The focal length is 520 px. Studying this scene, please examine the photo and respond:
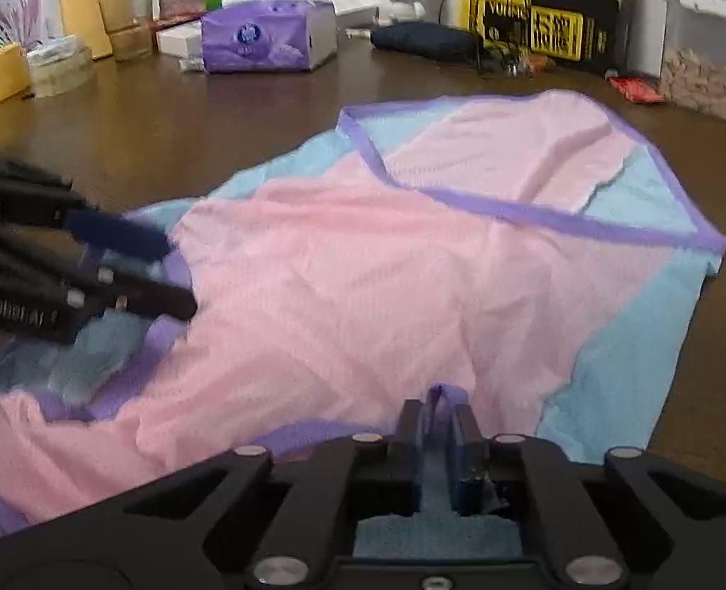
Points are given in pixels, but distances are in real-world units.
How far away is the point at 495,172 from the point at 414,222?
0.284ft

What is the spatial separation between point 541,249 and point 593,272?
28mm

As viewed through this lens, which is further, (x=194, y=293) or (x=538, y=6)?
(x=538, y=6)

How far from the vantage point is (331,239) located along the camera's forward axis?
0.882 feet

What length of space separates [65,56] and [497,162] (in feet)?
2.112

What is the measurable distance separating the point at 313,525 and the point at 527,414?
0.125 meters

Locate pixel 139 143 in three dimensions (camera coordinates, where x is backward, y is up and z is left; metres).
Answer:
(-0.422, 0.129, 0.198)

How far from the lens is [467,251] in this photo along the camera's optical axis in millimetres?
252

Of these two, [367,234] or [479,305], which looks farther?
[367,234]

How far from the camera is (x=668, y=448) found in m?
0.167

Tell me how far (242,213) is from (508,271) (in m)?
0.149

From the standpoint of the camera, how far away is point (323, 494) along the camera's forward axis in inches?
3.03

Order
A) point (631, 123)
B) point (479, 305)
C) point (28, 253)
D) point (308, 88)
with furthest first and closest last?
point (308, 88) → point (631, 123) → point (479, 305) → point (28, 253)

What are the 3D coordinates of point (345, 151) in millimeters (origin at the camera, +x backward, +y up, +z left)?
(-353, 97, 13)

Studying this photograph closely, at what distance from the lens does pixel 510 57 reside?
0.543m

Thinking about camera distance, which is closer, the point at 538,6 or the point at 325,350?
the point at 325,350

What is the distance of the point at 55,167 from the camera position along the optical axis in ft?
1.348

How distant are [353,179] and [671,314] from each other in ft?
0.646

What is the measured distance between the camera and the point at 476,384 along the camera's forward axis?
0.609 ft

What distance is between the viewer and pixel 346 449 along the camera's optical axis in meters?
0.095

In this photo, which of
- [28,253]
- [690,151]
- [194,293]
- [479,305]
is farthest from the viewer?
[690,151]

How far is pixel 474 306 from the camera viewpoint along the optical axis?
220 millimetres

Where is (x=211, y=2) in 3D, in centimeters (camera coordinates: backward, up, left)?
(-81.0, 50.8, 28.3)
